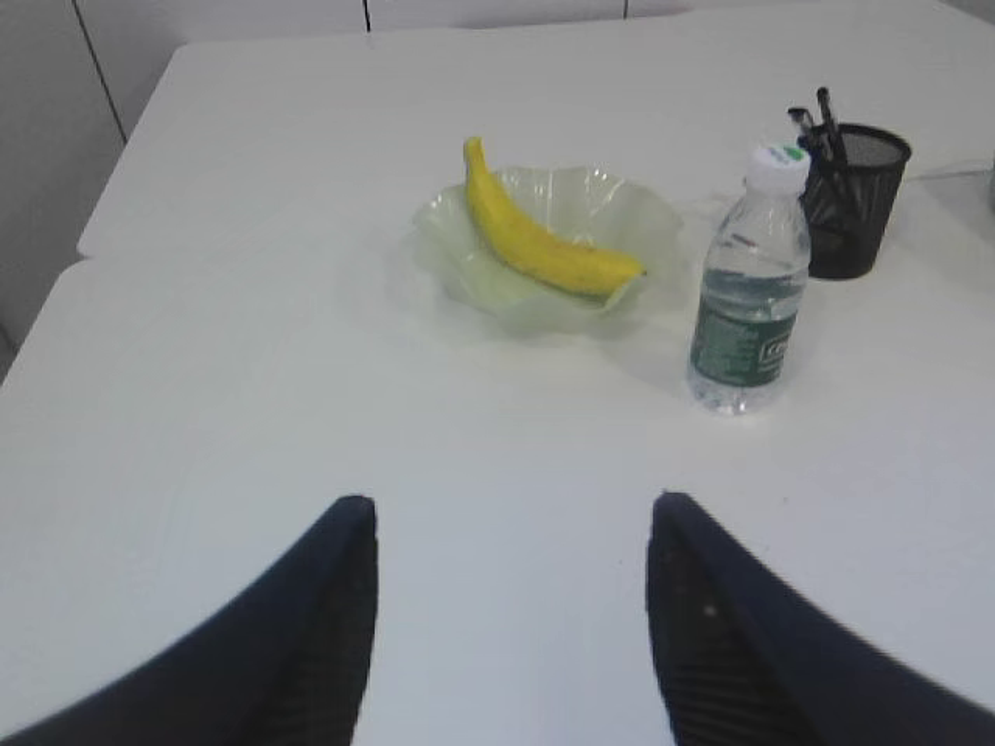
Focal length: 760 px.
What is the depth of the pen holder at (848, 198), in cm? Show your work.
Physical size ≈ 12.9 cm
Opposite edges: (817, 278), (868, 126)
Apparent size = √((868 - 817)² + (278 - 126)²) = 160 px
Depth = focal length × physical size / apparent size = 760 × 12.9 / 160 = 61.3 cm
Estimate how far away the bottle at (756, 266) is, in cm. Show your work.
Physical size ≈ 17.4 cm
Opposite edges: (717, 411), (790, 146)
Apparent size = √((790 - 717)² + (411 - 146)²) = 275 px
Depth = focal length × physical size / apparent size = 760 × 17.4 / 275 = 48.1 cm
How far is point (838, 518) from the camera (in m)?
0.447
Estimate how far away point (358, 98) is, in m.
0.966
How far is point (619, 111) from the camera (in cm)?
91.7
